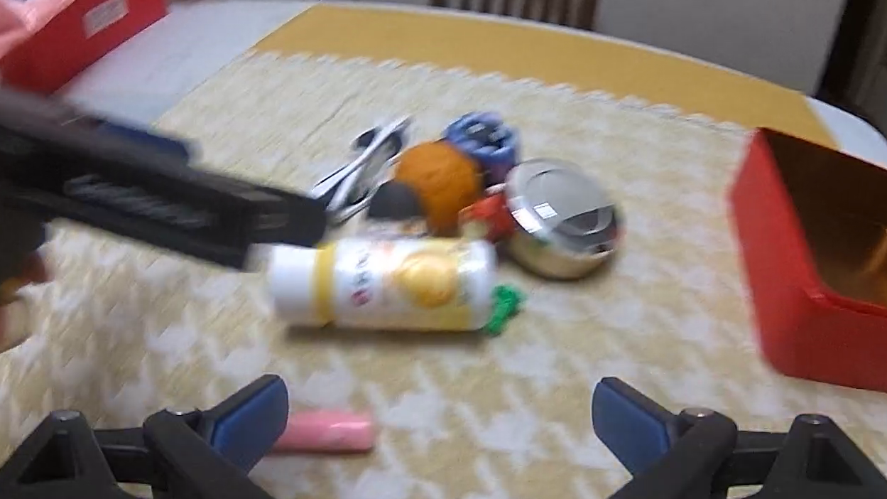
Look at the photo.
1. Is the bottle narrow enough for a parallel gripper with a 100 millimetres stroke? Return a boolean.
True
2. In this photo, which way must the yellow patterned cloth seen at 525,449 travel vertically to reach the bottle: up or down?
Up.
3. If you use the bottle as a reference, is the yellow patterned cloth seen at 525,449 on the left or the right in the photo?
Right.
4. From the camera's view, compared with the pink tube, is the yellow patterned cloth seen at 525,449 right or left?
Right.
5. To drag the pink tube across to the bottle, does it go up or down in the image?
Up.
